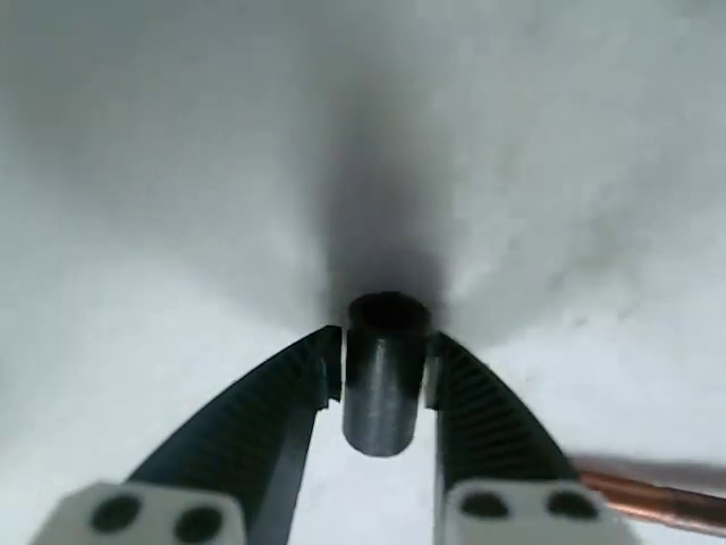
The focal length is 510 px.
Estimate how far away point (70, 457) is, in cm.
17.9
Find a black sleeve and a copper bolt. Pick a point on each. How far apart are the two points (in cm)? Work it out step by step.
Black sleeve: pixel (386, 392), depth ≈ 12.0 cm
Copper bolt: pixel (652, 500), depth ≈ 13.9 cm
Offset in the image plane ≈ 8.0 cm
Depth offset = 13.9 - 12.0 = 1.9 cm
Straight-line distance = √(offset in the image plane² + depth offset²) = √(8.0² + 1.9²) = 8.2 cm
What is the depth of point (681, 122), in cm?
9.5
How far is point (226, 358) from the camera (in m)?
0.145
